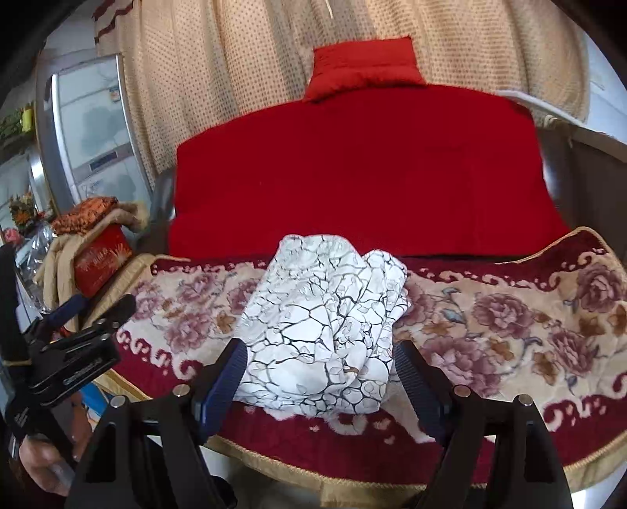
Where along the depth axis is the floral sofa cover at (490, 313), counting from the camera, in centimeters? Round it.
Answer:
roughly 37 cm
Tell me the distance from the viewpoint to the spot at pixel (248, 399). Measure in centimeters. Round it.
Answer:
roughly 31 cm
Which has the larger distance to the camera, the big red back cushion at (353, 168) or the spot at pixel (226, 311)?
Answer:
the big red back cushion at (353, 168)
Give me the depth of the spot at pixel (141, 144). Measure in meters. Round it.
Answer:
roughly 1.01 m
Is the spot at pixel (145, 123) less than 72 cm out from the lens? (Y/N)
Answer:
N
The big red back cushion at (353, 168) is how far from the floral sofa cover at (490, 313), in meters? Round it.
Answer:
roughly 0.51 m
